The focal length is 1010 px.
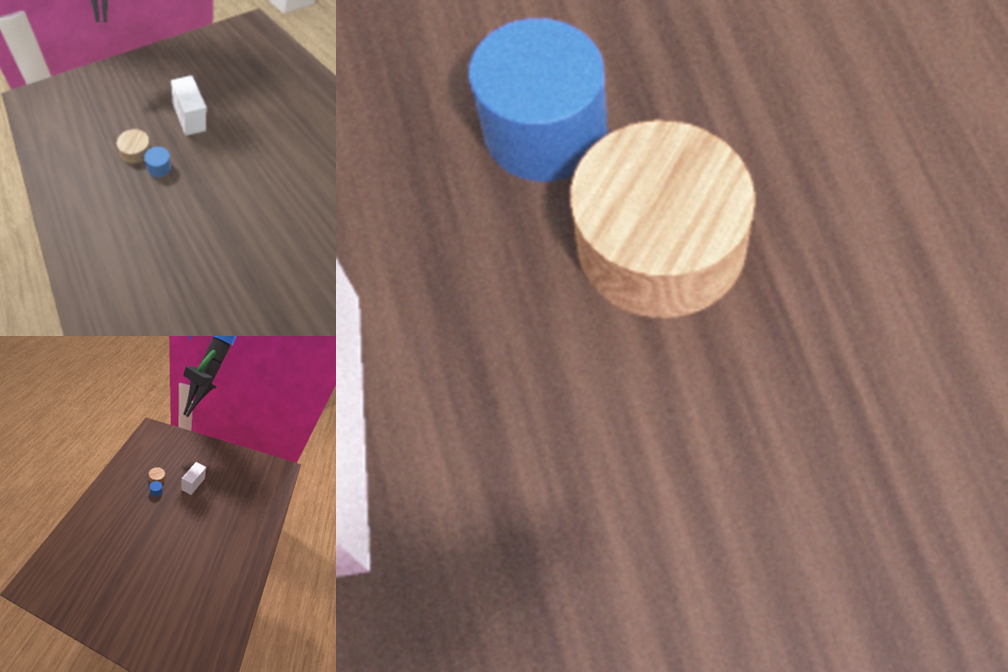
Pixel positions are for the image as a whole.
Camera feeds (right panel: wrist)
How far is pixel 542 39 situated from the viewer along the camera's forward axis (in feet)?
0.934

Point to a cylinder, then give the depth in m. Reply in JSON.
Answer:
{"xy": [540, 97], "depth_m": 0.276}

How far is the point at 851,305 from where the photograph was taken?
0.282 meters

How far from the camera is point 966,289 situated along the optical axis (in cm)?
28.5

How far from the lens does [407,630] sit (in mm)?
242

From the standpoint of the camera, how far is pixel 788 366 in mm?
274

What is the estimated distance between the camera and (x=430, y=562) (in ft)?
0.817

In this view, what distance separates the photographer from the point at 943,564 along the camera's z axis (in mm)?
250

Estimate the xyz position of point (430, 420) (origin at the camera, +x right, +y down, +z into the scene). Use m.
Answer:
(-0.062, 0.022, 0.265)

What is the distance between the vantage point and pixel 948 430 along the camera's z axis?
266 mm
